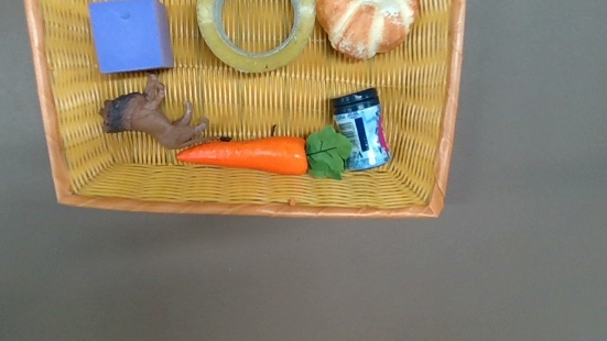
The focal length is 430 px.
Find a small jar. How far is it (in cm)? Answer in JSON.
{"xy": [357, 110], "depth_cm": 41.9}
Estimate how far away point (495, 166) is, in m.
0.48
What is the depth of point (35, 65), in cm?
38.4
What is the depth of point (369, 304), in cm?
52.3
